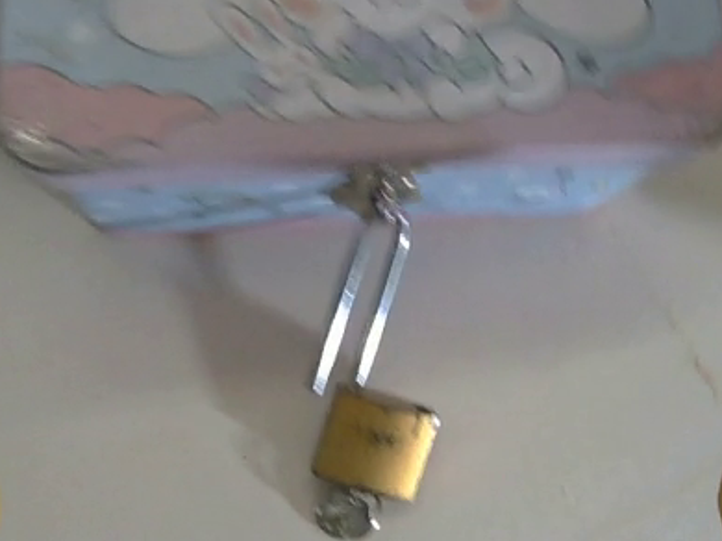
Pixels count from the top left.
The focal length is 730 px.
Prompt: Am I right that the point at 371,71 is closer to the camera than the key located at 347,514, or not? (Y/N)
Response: Y

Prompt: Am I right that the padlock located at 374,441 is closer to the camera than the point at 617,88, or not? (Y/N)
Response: N

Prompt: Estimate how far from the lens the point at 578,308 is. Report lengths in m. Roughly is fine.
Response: 0.24 m

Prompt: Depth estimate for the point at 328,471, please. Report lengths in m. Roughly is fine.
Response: 0.21 m

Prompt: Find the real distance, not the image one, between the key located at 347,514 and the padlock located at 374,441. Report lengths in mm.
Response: 26 mm

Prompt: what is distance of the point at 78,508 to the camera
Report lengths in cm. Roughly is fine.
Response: 21 cm

